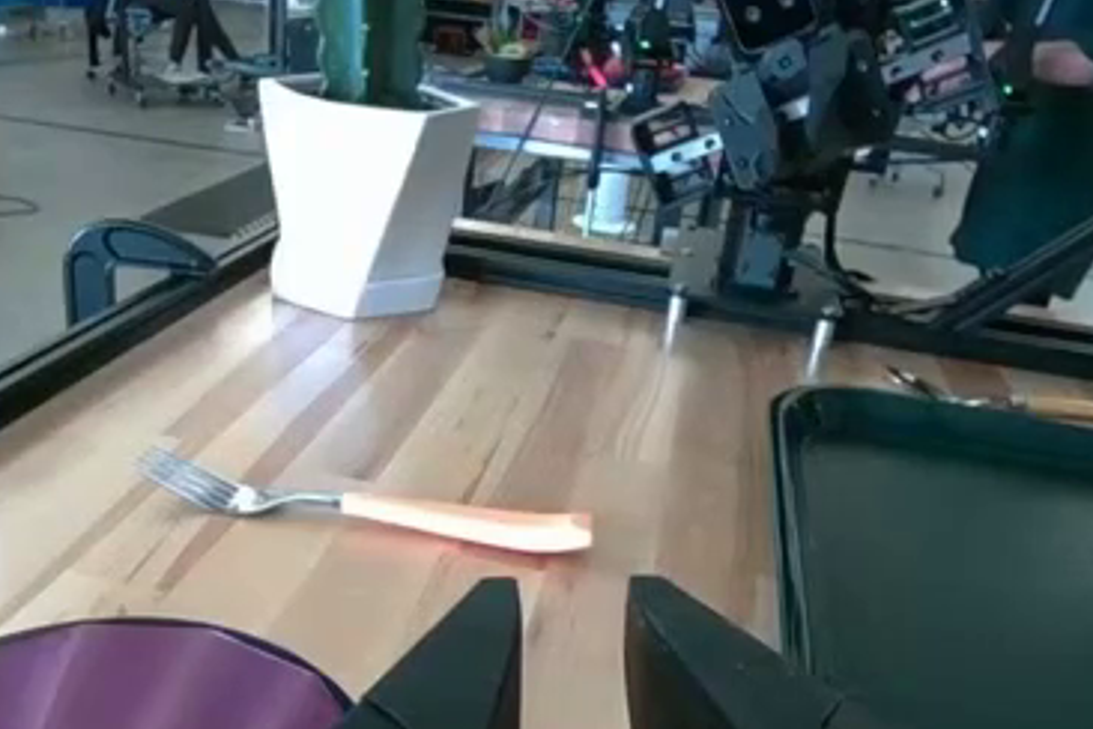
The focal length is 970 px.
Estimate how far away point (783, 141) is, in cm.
52.0
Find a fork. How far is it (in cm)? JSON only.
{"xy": [530, 533], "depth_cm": 41.7}
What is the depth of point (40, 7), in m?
5.40
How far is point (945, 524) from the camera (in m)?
0.48
